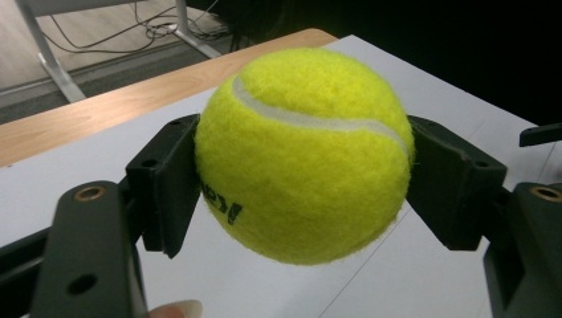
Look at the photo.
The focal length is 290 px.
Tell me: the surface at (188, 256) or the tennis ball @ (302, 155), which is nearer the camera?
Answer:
The tennis ball @ (302, 155).
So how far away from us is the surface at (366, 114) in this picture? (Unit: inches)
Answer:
3.0 inches.
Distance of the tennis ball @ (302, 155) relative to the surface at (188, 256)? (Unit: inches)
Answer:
8.2 inches.
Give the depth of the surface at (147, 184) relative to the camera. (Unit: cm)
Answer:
7.5 centimeters.
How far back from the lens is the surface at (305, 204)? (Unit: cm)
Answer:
7.4 centimeters.
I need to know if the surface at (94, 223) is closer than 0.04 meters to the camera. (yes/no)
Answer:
No.
